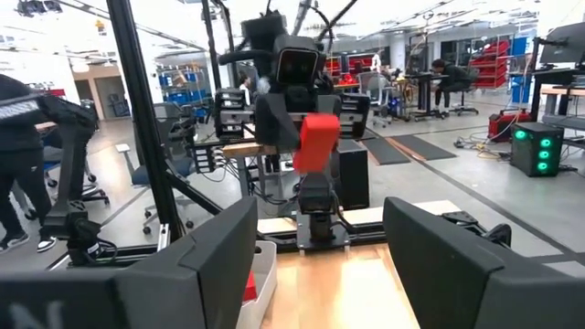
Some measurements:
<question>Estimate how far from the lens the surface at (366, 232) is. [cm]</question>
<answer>73.4 cm</answer>
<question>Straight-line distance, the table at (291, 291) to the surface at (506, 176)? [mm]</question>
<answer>3331 mm</answer>
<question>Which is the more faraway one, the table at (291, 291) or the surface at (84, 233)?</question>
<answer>the surface at (84, 233)</answer>
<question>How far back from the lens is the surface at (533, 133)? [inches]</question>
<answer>115.8 in</answer>
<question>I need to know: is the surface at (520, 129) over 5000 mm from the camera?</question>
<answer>nope</answer>
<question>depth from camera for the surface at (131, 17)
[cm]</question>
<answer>58.1 cm</answer>
